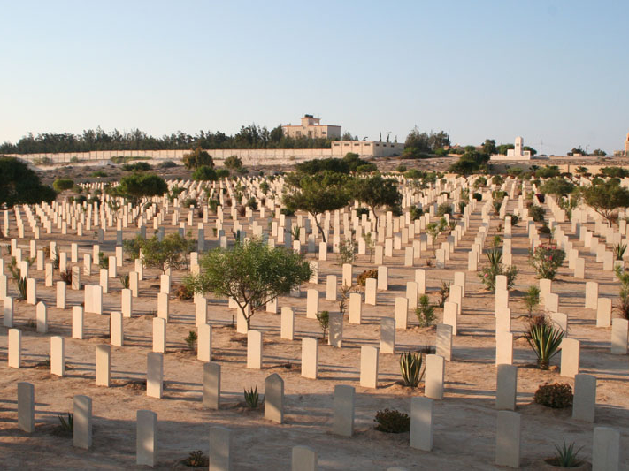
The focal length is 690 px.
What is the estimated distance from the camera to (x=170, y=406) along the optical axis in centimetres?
900

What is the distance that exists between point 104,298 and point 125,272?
3.70 metres

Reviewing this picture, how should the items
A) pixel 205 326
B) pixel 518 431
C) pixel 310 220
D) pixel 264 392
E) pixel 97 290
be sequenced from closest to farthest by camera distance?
pixel 518 431 < pixel 264 392 < pixel 205 326 < pixel 97 290 < pixel 310 220

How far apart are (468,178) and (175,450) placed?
57.0m

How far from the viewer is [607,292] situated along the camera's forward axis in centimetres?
1640

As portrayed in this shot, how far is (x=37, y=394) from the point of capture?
9.43 meters

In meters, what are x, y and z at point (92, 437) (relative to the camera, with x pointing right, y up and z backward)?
(-2.49, -2.27, -7.74)

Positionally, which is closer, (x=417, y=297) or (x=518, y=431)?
(x=518, y=431)

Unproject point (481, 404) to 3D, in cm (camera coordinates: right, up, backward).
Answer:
(218, -220, -909)

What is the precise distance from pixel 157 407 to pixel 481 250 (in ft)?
50.5

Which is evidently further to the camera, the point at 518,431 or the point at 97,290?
the point at 97,290

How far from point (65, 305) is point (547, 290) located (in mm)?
10319

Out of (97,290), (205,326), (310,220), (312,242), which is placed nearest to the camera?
(205,326)

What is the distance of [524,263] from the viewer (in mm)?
20422

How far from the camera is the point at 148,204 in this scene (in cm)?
3966

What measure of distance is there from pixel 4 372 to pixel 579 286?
1294 cm

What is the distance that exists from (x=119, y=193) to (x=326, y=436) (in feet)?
96.3

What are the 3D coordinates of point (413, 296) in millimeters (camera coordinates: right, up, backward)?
(2084, -1285, -14669)

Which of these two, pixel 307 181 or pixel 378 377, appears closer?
pixel 378 377

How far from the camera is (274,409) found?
27.4ft

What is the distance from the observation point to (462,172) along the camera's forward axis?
234 ft

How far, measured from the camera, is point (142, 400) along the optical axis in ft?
30.3

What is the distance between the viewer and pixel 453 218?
3125cm
